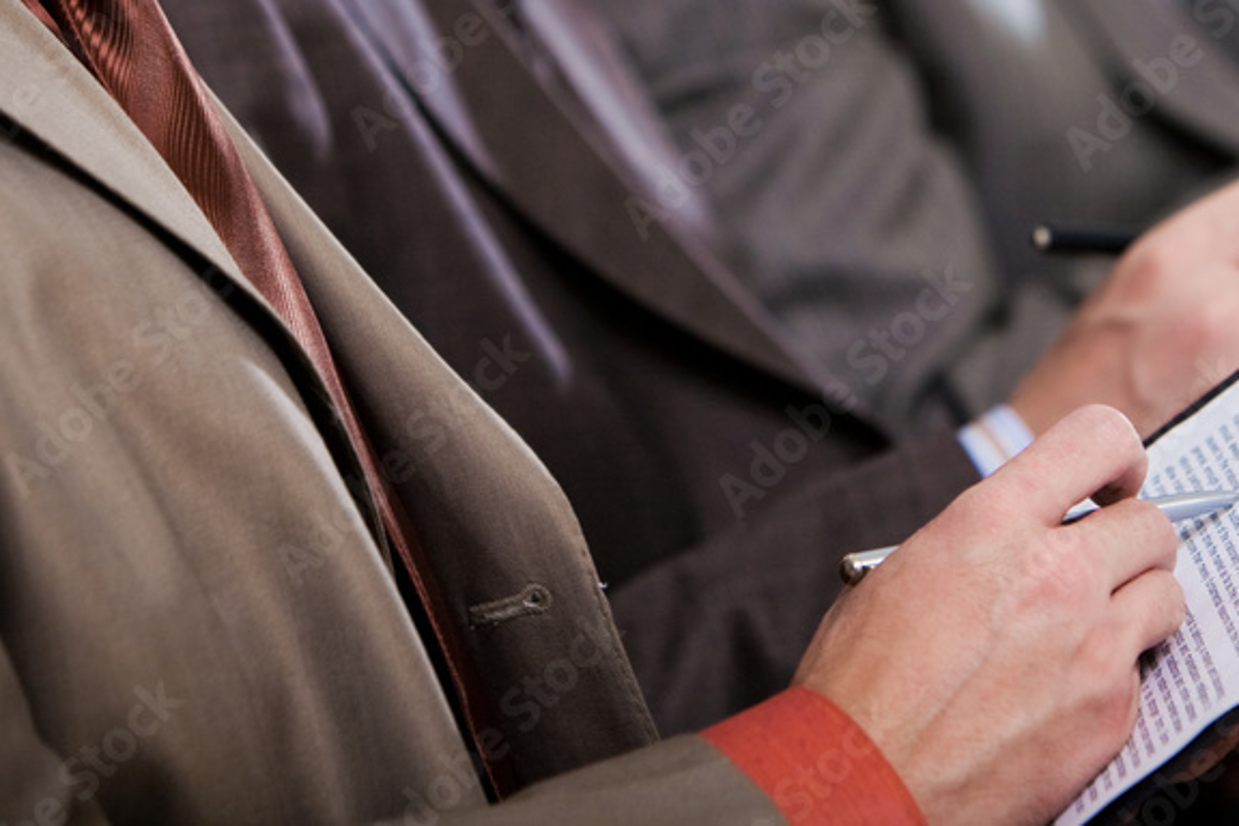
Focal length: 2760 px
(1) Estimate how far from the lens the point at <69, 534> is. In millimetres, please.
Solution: The camera is 959 mm from the point at <69, 534>.
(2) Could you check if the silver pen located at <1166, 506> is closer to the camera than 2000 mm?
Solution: Yes
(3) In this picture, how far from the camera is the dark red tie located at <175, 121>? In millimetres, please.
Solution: The dark red tie located at <175, 121> sits about 1060 mm away.
